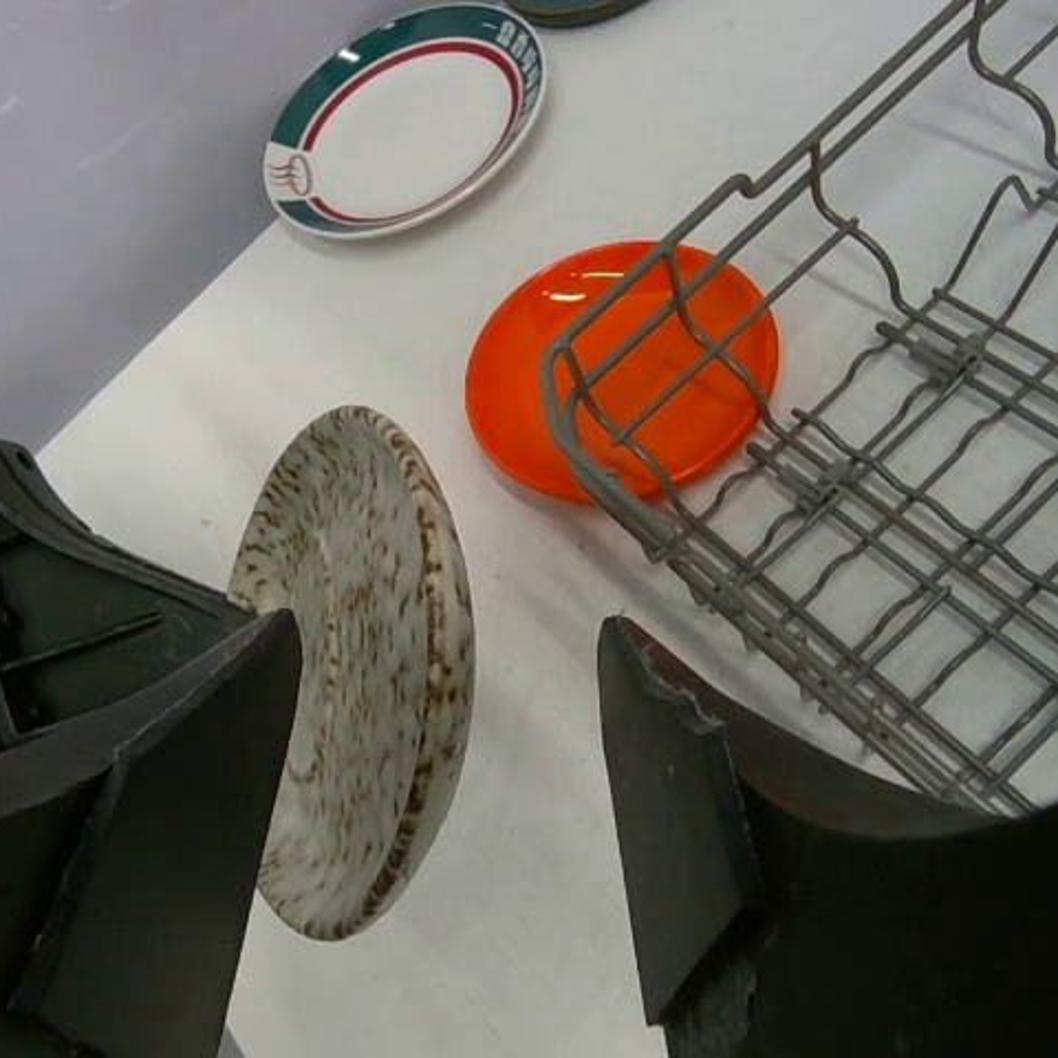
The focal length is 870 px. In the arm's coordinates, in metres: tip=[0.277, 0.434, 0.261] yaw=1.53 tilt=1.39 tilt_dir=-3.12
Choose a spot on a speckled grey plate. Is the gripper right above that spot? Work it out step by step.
Speckled grey plate: pixel (347, 541)
Spot straight below the gripper: (446, 637)
Offset right in the picture ≈ -0.035 m
Offset up in the picture ≈ 0.037 m
Picture right, in the arm's axes = (cos(yaw), sin(yaw)) = (cos(1.53), sin(1.53)) = (0.041, 0.999)
Picture up, in the arm's axes = (-sin(yaw), cos(yaw)) = (-0.999, 0.041)
Move = offset right × picture right + offset up × picture up = -0.035 × (0.041, 0.999) + 0.037 × (-0.999, 0.041) = (-0.038, -0.033) m
New position = tip + move = (0.277, 0.434) + (-0.038, -0.033) = (0.239, 0.401) m
Distance to move = √((-0.038)² + (-0.033)²) = 0.050 m
Lined up (within 0.02 m)? 0.050 ≥ 0.02, so no
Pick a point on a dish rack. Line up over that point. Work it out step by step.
Dish rack: pixel (959, 574)
Spot straight below the gripper: (446, 637)
Offset right in the picture ≈ 0.126 m
Offset up in the picture ≈ 0.098 m
Picture right, in the arm's axes = (cos(yaw), sin(yaw)) = (cos(1.53), sin(1.53)) = (0.041, 0.999)
Picture up, in the arm's axes = (-sin(yaw), cos(yaw)) = (-0.999, 0.041)
Move = offset right × picture right + offset up × picture up = 0.126 × (0.041, 0.999) + 0.098 × (-0.999, 0.041) = (-0.093, 0.130) m
New position = tip + move = (0.277, 0.434) + (-0.093, 0.130) = (0.184, 0.564) m
Distance to move = √((-0.093)² + 0.130²) = 0.160 m
Lined up before the move (within 0.02 m)? 0.160 ≥ 0.02, so no
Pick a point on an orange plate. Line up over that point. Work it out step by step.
Orange plate: pixel (706, 419)
Spot straight below the gripper: (446, 637)
Offset right in the picture ≈ 0.038 m
Offset up in the picture ≈ 0.182 m
Picture right, in the arm's axes = (cos(yaw), sin(yaw)) = (cos(1.53), sin(1.53)) = (0.041, 0.999)
Picture up, in the arm's axes = (-sin(yaw), cos(yaw)) = (-0.999, 0.041)
Move = offset right × picture right + offset up × picture up = 0.038 × (0.041, 0.999) + 0.182 × (-0.999, 0.041) = (-0.180, 0.045) m
New position = tip + move = (0.277, 0.434) + (-0.180, 0.045) = (0.097, 0.479) m
Distance to move = √((-0.180)² + 0.045²) = 0.186 m
Lined up before the move (within 0.02 m)? 0.186 ≥ 0.02, so no
